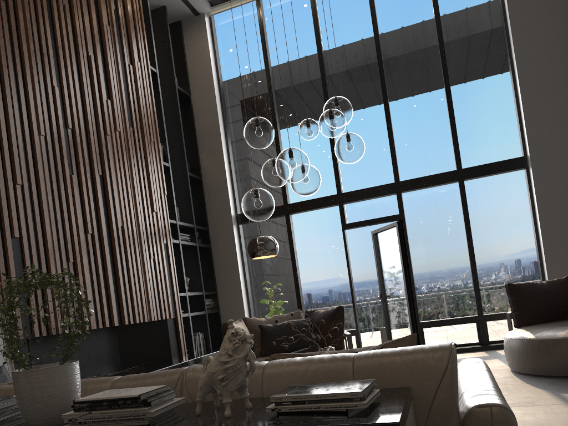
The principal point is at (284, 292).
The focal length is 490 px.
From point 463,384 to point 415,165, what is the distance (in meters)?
5.72

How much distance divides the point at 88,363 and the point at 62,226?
1559mm

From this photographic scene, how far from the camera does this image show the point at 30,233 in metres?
4.14

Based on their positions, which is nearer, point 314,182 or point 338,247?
point 314,182

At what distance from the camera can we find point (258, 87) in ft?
25.5

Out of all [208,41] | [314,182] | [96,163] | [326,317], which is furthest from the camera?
[208,41]

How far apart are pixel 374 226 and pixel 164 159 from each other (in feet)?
61.8

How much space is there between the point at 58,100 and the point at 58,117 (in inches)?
7.2

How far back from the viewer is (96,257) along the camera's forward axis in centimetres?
490

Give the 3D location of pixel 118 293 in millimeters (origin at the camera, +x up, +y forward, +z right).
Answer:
(-12, 5180, -1767)

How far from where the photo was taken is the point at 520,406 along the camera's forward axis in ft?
12.0

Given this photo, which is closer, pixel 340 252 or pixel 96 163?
pixel 96 163

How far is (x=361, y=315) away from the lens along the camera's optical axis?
11.9m

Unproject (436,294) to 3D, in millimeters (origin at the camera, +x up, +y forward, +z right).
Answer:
(-32, 6988, 2192)

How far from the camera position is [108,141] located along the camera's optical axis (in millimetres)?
5349

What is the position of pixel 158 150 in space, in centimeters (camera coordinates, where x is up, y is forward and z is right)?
(185, 634, -163)

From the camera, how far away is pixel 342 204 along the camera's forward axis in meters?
7.28

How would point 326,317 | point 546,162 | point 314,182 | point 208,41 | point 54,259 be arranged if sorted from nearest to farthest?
1. point 314,182
2. point 54,259
3. point 326,317
4. point 546,162
5. point 208,41

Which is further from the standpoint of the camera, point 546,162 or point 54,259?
point 546,162

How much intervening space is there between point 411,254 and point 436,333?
1.18 meters

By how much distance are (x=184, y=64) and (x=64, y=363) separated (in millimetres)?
7319

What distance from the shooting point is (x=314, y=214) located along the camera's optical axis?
7520 mm

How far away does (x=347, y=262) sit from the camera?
7.27 m
